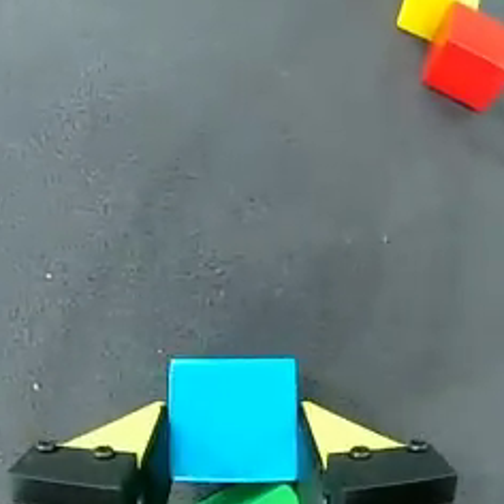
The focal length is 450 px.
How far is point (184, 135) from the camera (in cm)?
15.4
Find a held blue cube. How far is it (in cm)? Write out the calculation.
Pixel: (231, 421)
Edges: (169, 420), (300, 420)
Size in pixels = 300 - 169 = 131 px
Actual size ~ 3.0 cm
Depth = focal length * actual size / size in pixels = 450 * 3.0 / 131 = 10.3 cm
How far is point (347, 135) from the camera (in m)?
0.159
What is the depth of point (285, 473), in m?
0.092
